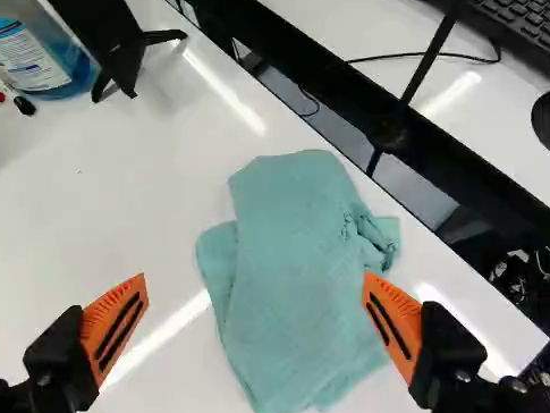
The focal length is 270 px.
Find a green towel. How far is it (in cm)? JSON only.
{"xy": [295, 289], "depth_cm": 22.3}
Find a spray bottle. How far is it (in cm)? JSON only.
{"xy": [22, 45], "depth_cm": 29.4}
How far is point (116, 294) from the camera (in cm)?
15.0
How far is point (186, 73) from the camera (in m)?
0.357
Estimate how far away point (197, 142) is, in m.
0.326
